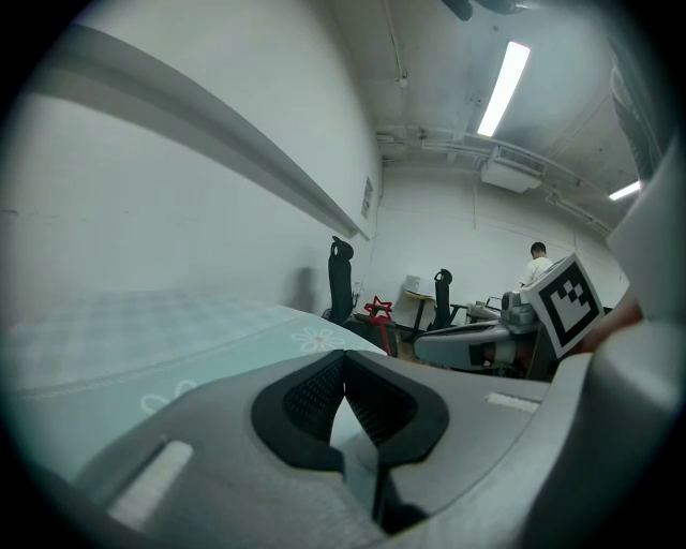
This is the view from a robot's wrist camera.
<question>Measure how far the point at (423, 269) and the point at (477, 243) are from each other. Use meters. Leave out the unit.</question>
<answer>1.044</answer>
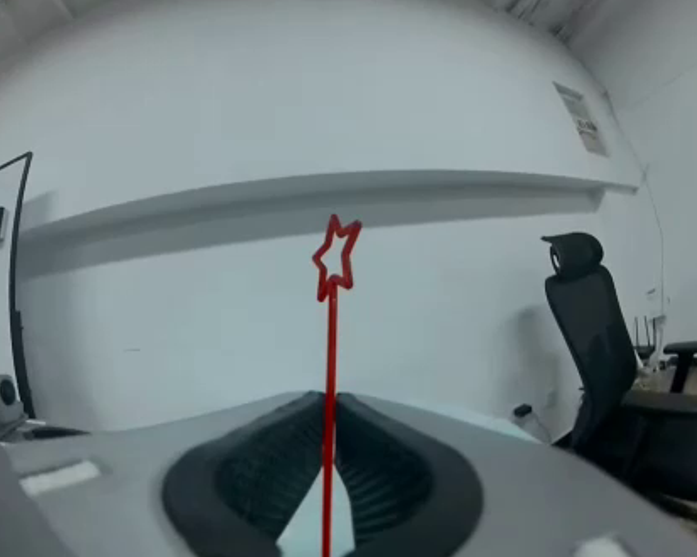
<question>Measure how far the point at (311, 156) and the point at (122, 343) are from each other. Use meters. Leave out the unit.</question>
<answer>0.979</answer>
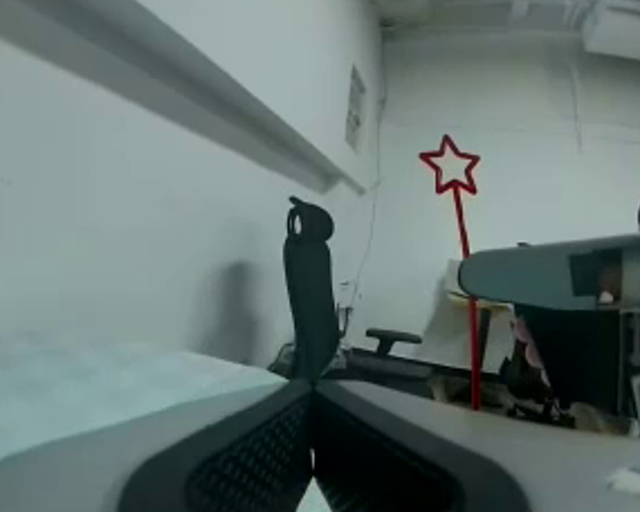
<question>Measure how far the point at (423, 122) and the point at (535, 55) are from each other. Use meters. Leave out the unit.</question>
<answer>1.211</answer>
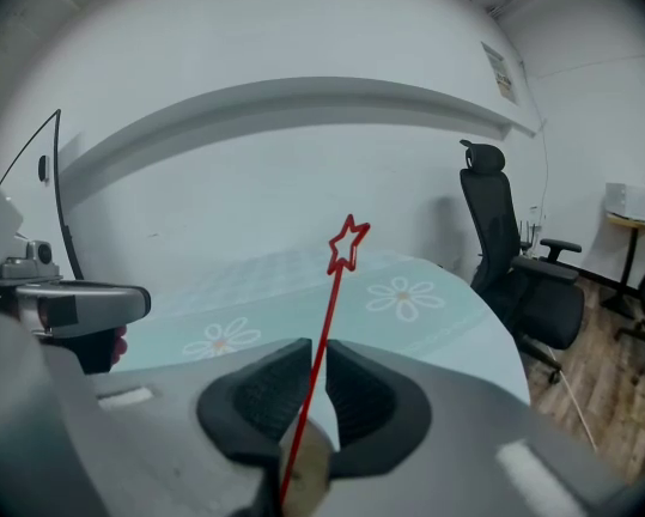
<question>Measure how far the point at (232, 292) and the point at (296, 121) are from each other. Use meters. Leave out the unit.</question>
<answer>0.792</answer>
